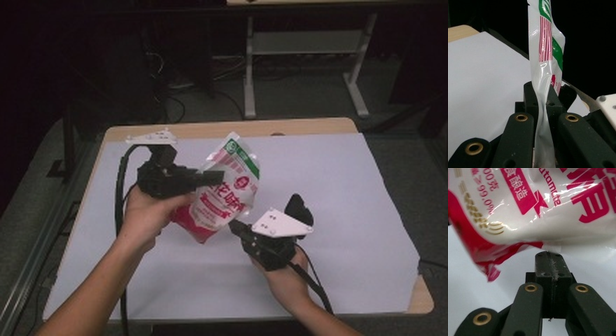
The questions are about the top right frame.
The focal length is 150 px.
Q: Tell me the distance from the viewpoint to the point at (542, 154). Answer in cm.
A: Its depth is about 7.9 cm.
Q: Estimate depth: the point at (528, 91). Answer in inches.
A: Roughly 3.9 in from the viewpoint.
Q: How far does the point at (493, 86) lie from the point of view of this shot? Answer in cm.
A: Its depth is about 41.8 cm.
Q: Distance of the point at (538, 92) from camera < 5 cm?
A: No
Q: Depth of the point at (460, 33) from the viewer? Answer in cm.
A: About 56.1 cm.
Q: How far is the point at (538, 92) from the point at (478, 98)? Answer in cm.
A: Just about 31.4 cm.
